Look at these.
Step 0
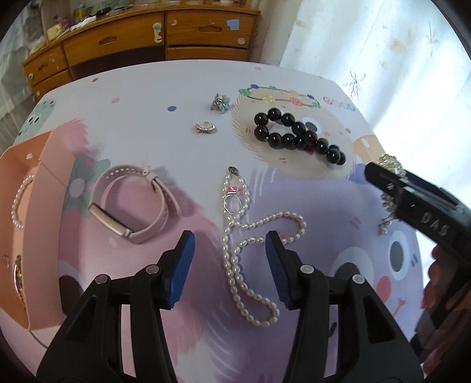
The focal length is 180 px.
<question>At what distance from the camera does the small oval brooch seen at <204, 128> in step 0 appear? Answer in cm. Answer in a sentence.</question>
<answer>The camera is 17.9 cm from the small oval brooch seen at <204, 128> in step 0.</answer>
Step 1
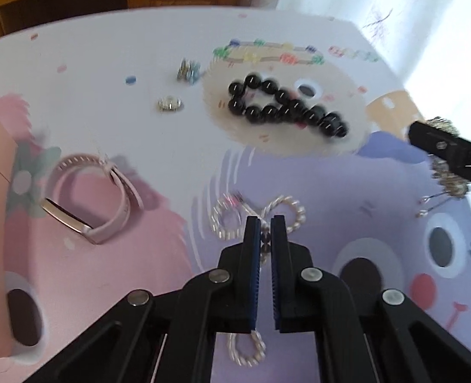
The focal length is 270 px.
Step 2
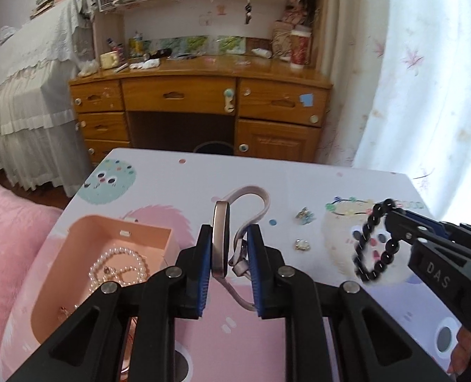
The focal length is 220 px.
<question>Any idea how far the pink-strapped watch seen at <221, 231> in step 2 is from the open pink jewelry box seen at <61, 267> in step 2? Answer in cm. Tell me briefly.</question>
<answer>Somewhere around 21.1 cm.</answer>
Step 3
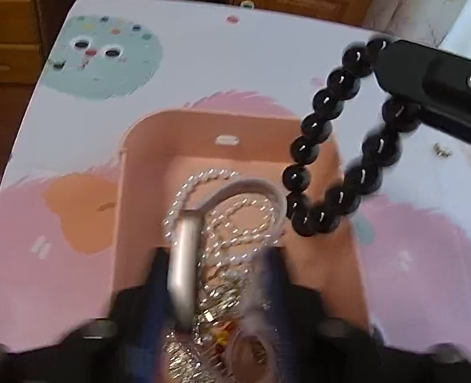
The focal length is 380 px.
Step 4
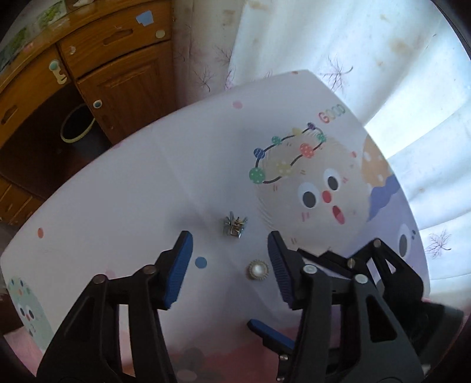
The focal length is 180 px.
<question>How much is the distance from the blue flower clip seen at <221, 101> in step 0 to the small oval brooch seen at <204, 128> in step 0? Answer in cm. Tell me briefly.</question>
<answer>4.1 cm or so.</answer>
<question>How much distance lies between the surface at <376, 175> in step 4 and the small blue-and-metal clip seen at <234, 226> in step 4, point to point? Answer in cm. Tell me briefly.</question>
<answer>Roughly 26.4 cm.</answer>
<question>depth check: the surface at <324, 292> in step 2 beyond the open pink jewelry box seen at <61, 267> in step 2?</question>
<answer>no</answer>
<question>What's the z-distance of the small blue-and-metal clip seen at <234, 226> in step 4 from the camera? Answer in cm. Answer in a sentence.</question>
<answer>It's roughly 16.9 cm from the lens.</answer>
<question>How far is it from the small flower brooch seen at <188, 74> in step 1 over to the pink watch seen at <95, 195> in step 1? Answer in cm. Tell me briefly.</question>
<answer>Straight line: 13.5 cm.</answer>
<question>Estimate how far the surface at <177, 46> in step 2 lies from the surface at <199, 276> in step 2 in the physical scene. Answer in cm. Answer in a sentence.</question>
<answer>My estimate is 141.4 cm.</answer>
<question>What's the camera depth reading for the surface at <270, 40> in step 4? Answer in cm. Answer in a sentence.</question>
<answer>Its depth is about 26.4 cm.</answer>
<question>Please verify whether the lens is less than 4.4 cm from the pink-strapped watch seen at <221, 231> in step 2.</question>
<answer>no</answer>
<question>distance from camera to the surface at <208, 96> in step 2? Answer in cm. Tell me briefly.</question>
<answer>Maybe 76.1 cm.</answer>
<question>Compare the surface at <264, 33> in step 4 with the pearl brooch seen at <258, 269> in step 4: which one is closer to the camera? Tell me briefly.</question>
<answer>Going with the pearl brooch seen at <258, 269> in step 4.</answer>
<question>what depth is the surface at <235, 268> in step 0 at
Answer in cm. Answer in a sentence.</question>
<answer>Its depth is about 12.4 cm.</answer>
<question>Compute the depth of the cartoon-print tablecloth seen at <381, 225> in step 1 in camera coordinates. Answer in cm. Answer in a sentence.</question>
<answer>The cartoon-print tablecloth seen at <381, 225> in step 1 sits about 19.7 cm away.</answer>
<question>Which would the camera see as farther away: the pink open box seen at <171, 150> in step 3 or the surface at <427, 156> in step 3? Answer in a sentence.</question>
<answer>That's the surface at <427, 156> in step 3.</answer>
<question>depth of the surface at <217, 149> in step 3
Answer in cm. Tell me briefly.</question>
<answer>Estimated at 26.1 cm.</answer>
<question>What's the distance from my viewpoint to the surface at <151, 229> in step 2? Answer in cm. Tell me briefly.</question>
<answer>Depth: 22.4 cm.</answer>
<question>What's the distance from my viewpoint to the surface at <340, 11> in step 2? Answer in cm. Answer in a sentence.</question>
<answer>It's 51.7 cm away.</answer>
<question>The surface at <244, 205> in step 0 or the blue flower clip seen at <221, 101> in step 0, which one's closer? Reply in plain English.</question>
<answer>The surface at <244, 205> in step 0, by the look of it.</answer>
